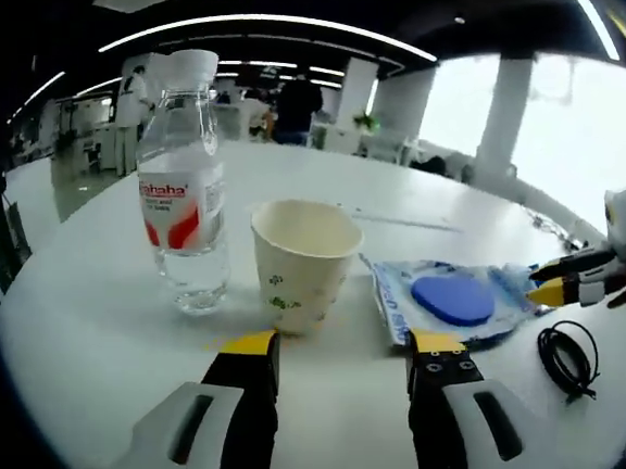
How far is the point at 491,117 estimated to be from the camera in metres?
2.026

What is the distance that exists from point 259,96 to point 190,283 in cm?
294.3

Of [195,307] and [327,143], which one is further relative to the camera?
[327,143]

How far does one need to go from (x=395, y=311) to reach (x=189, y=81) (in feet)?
0.704

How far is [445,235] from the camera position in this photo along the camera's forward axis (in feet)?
1.190

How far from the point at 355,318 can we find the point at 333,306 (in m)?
0.022

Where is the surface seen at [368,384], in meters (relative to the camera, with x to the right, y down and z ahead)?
(0.035, 0.101, 0.128)

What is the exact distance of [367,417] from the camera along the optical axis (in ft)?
0.348

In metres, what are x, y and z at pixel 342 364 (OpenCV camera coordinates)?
(0.019, 0.090, 0.142)

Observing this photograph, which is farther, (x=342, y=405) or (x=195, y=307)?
(x=195, y=307)

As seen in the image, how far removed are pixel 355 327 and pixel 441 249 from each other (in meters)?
0.219

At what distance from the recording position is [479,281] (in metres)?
0.224

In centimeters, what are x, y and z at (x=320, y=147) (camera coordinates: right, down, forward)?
(8.0, -118.7, 298.6)

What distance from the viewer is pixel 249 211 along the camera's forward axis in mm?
322

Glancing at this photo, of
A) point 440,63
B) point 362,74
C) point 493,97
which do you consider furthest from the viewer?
point 362,74

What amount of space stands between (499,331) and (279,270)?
0.680 ft

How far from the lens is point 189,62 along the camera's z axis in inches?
3.34

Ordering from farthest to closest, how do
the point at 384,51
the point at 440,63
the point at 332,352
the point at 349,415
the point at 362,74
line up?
the point at 362,74
the point at 384,51
the point at 440,63
the point at 332,352
the point at 349,415

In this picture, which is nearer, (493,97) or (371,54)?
(493,97)

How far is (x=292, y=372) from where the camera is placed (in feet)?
0.432

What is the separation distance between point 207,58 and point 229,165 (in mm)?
459

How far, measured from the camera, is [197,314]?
0.158 metres

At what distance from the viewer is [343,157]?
31.92 inches
